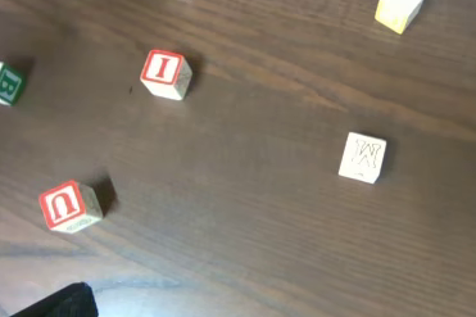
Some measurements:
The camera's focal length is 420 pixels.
In a mirror-image copy of this picture, where would the red-printed block at pixel (71, 207) be relative to the pale block at pixel (362, 163): left or right?
right

Should the camera swing left or right to bring the red-printed block at pixel (71, 207) toward the centre of the view?
left

Suppose the green-sided block at pixel (8, 86) stays put and the pale block at pixel (362, 163) is blown away from it. Would the pale block at pixel (362, 163) drift to the right in the photo?
yes

